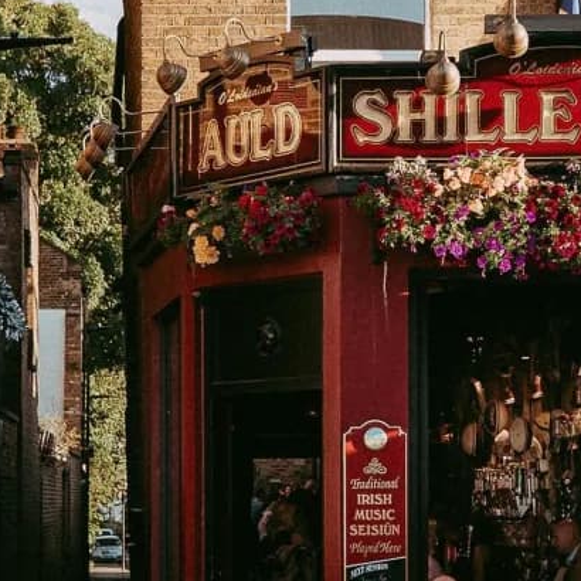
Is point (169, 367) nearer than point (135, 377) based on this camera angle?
Yes

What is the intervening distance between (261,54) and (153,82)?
277 cm

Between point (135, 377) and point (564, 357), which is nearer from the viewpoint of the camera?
point (564, 357)

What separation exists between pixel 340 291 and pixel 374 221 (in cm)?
52

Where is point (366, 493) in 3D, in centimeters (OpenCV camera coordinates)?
(49, 132, 1422)

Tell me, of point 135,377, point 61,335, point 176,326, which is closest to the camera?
point 176,326

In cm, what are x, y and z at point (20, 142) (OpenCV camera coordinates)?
(-420, -231, 3444)

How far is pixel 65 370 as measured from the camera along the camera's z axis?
4536 cm

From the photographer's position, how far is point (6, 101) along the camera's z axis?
48.4 meters

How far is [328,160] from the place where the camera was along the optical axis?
14.4 metres

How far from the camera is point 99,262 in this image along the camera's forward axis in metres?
50.2

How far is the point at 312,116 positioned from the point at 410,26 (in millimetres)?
2715

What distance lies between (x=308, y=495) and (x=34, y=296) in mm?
21660

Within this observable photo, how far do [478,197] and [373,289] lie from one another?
958 mm

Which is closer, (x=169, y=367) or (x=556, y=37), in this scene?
(x=556, y=37)

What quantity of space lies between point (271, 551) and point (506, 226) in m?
3.51

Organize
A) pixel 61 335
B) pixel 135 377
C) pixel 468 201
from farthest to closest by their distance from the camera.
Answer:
pixel 61 335
pixel 135 377
pixel 468 201

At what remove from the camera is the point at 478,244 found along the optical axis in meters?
14.1

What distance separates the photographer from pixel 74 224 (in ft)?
161

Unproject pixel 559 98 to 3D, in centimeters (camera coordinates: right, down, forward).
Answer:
(178, -128, 1443)

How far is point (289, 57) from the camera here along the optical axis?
14609 millimetres

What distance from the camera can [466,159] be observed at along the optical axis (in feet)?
46.4

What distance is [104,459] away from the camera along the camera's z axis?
60.4 m
